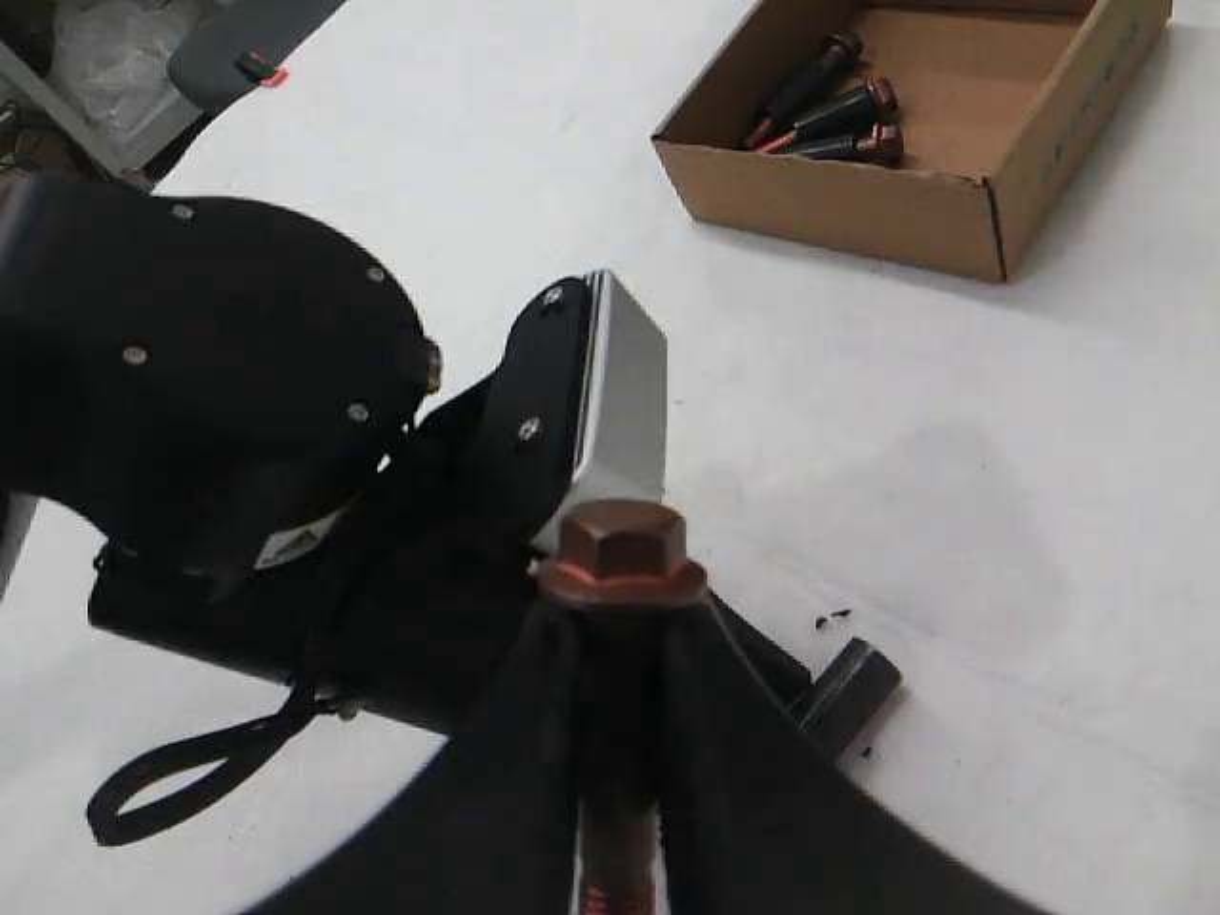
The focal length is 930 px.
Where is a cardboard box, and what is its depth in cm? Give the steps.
Location: (1011, 86)
Endpoints: (654, 140), (1095, 140)
Size in pixels = 1095 - 654 = 441 px
Actual size ≈ 16.2 cm
Depth = focal length * actual size / size in pixels = 930 * 16.2 / 441 = 34.2 cm
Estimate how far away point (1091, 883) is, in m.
0.221
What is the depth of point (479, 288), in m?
0.451
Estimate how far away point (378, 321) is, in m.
0.177
